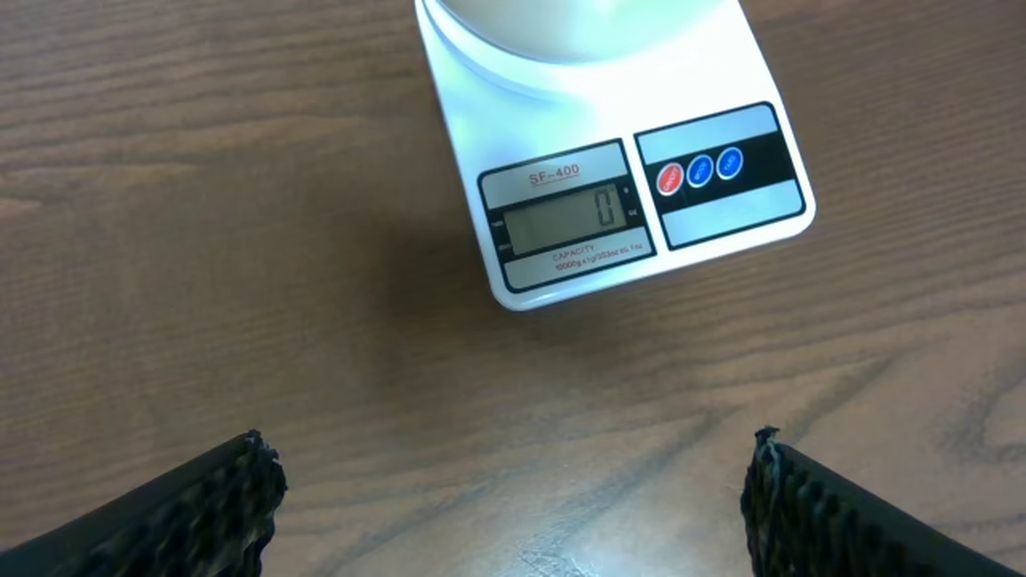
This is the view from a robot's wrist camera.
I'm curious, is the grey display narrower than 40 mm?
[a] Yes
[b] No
[a] Yes
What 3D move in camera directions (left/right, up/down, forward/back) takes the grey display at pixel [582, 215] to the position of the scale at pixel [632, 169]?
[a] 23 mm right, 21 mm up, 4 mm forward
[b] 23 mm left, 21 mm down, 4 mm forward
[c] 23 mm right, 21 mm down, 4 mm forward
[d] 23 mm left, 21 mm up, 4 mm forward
[a] 23 mm right, 21 mm up, 4 mm forward
